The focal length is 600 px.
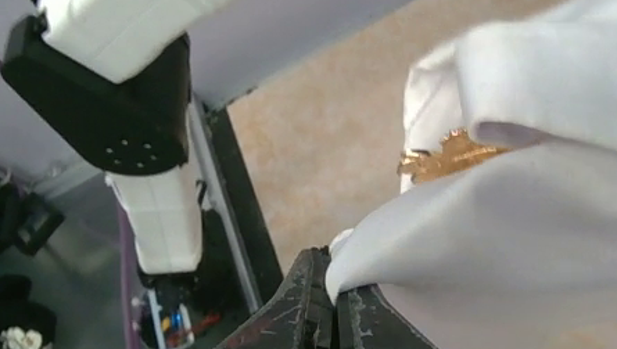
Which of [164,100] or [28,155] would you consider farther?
[28,155]

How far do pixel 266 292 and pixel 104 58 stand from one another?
43.0cm

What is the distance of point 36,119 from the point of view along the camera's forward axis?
833mm

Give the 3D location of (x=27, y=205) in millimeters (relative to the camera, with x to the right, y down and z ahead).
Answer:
(-391, 43, 863)

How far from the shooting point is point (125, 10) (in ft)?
0.977

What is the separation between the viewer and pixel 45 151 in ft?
2.887

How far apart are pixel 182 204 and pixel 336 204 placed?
0.254 metres

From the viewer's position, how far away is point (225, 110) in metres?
0.862

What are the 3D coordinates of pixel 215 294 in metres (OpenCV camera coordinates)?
(-0.104, 0.135, 0.687)

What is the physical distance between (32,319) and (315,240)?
36.9 cm

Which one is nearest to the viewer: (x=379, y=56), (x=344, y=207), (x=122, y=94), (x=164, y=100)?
(x=122, y=94)

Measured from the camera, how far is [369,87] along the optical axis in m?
0.762

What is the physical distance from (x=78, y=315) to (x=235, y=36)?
16.47 inches

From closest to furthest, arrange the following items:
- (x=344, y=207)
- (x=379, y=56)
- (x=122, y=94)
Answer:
(x=122, y=94) < (x=344, y=207) < (x=379, y=56)

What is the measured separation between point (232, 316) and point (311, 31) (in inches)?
16.43

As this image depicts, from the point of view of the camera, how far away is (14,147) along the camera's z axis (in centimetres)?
86.2

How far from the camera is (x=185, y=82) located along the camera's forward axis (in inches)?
15.32

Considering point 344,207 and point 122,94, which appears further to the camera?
point 344,207

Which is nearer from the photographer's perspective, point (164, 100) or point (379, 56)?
point (164, 100)

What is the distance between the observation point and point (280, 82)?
2.704ft

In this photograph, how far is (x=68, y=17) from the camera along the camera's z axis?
0.299 m

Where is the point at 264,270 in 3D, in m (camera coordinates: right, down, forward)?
(-0.051, 0.113, 0.712)

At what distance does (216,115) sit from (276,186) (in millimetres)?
170
